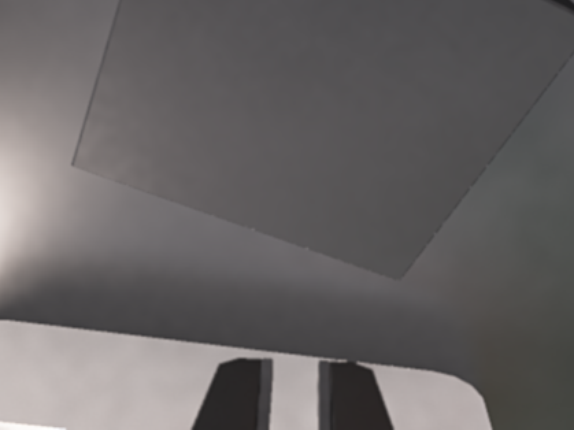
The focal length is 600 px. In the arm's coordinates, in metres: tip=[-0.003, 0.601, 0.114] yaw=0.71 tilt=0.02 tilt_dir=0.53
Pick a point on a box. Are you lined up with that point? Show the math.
Box: pixel (319, 71)
Spot straight below the gripper: (297, 107)
Offset right in the image: about 0.006 m
Offset up in the image: about 0.011 m
Image right, in the arm's axes = (cos(yaw), sin(yaw)) = (cos(0.71), sin(0.71)) = (0.758, 0.652)
Image up, in the arm's axes = (-sin(yaw), cos(yaw)) = (-0.652, 0.758)
Move = offset right * image right + offset up * image up = 0.006 * (0.758, 0.652) + 0.011 * (-0.652, 0.758) = (-0.003, 0.012) m
Target = tip + move = (-0.003, 0.601) + (-0.003, 0.012) = (-0.006, 0.613) m
Distance to move = sqrt((-0.003)^2 + 0.012^2) = 0.012 m
Lined up (within 0.02 m)? 0.012 < 0.02, so yes
